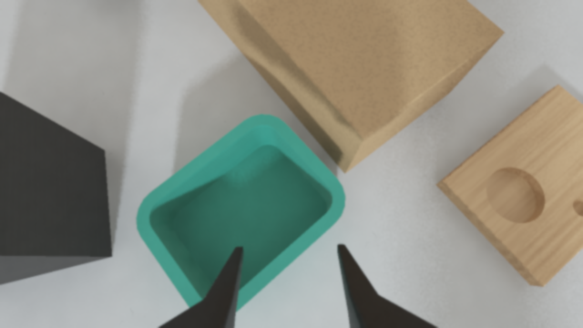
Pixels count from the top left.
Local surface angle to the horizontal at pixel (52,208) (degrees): 90 degrees
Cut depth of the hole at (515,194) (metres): 0.008 m
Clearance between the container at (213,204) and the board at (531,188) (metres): 0.066 m
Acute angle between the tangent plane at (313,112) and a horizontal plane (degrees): 90 degrees
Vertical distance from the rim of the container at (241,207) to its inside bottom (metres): 0.031 m
